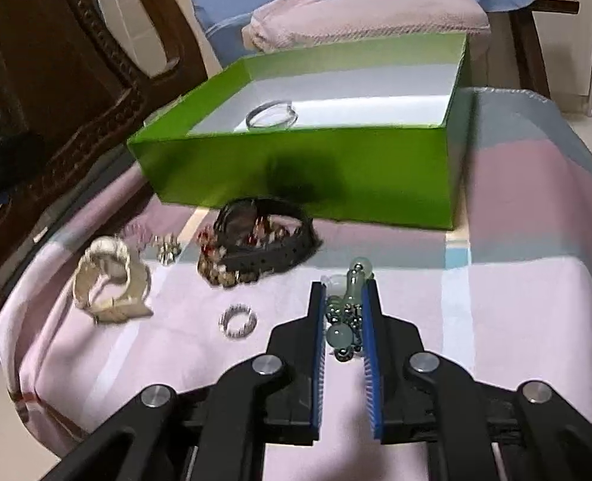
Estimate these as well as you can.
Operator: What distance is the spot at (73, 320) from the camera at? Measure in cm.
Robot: I'd say 25.7 cm.
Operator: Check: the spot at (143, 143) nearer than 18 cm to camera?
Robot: nope
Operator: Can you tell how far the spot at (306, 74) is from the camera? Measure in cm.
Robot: Depth: 39.4 cm.
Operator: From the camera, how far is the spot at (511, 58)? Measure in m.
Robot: Its depth is about 0.879 m.
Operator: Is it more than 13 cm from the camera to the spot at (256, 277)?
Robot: yep
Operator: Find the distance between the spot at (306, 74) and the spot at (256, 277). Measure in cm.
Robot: Straight line: 27.0 cm.
